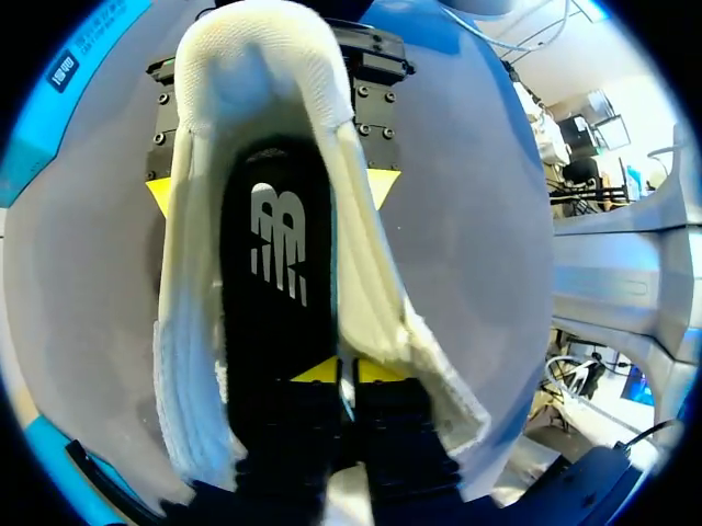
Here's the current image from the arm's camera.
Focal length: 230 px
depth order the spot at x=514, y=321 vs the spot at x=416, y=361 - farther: The spot at x=514, y=321
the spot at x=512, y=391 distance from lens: 21.1 cm
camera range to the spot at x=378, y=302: 8.3 cm
